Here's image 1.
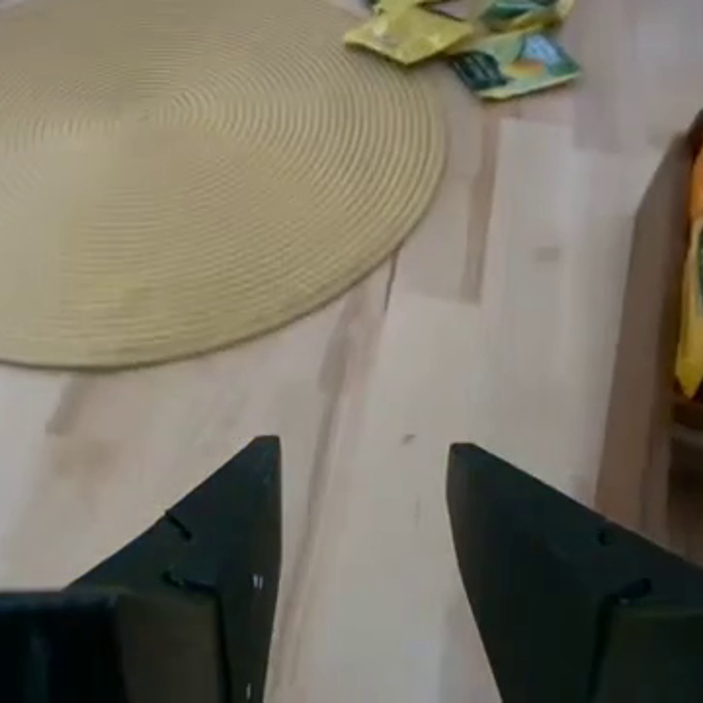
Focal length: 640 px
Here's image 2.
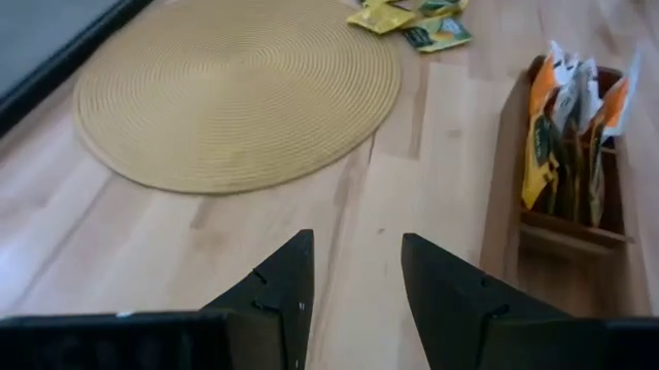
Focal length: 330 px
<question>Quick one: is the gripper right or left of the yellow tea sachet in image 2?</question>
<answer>left</answer>
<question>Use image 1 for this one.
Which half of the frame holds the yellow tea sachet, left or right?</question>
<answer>right</answer>
